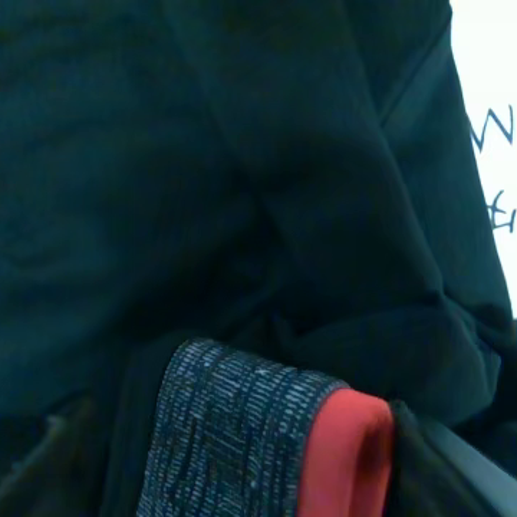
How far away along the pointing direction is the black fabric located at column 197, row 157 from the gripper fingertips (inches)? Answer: 2.2
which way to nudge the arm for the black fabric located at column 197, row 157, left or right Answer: left
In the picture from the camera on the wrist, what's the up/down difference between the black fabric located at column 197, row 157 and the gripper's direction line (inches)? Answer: up: 1.7
